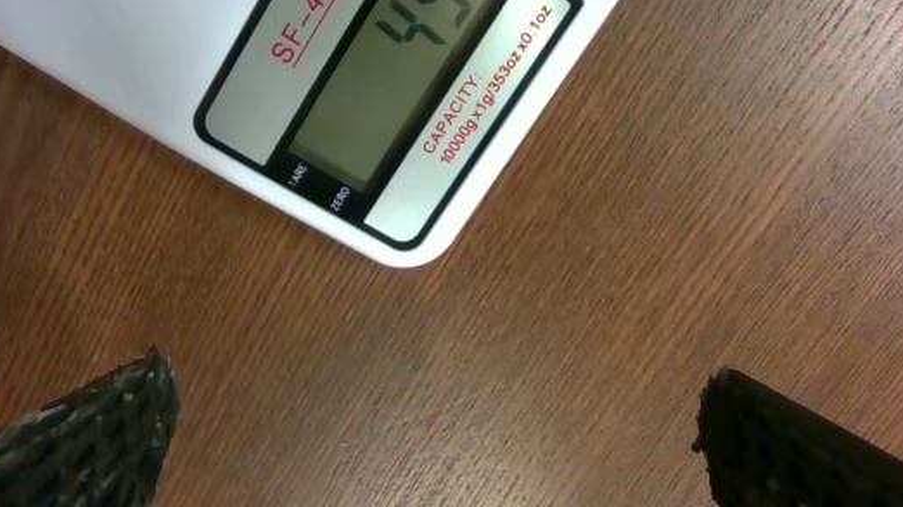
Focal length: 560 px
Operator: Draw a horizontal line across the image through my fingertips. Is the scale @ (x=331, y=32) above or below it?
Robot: In the image, the scale @ (x=331, y=32) is above the fingertips.
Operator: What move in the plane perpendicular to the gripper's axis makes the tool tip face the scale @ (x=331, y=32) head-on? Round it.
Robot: In the wrist camera view, aligning the jaws with the scale takes a move of 2 centimetres left and 5 centimetres up.
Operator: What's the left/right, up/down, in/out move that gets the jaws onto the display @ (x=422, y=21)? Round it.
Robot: Seen from the gripper's frame, the fingertips reach the display by moving 0 centimetres left, 5 centimetres up and 5 centimetres forward.
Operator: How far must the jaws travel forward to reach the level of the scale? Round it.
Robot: Ignoring sideways offset, the scale is ahead of the fingertips along the tool axis by 5 centimetres.
